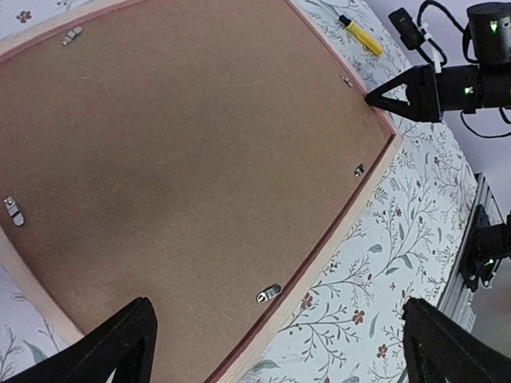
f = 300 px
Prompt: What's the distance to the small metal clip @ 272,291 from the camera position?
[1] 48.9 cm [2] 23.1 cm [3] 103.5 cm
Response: 2

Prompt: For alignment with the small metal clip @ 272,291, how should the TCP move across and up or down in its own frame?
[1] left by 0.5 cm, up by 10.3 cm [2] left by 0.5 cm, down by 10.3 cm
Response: 2

